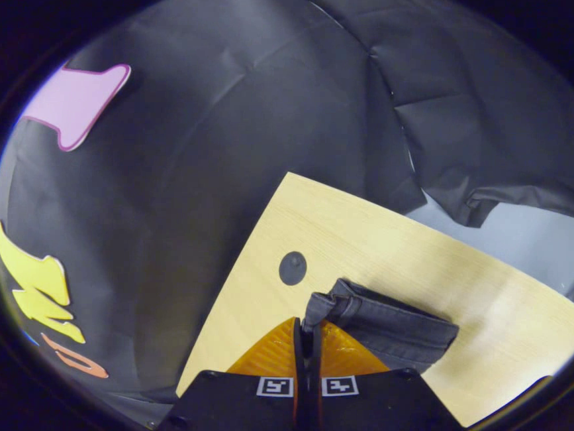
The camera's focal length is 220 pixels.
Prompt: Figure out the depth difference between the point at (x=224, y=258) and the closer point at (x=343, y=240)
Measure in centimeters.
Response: approx. 15.4 centimeters

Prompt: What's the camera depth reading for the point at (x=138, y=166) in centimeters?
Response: approx. 26.8 centimeters

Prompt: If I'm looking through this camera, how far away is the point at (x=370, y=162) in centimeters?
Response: approx. 50.4 centimeters

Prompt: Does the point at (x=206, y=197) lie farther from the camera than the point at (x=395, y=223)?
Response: yes

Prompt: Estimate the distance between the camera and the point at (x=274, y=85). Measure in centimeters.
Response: approx. 32.4 centimeters

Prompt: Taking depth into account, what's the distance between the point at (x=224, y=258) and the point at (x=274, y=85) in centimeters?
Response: approx. 40.3 centimeters

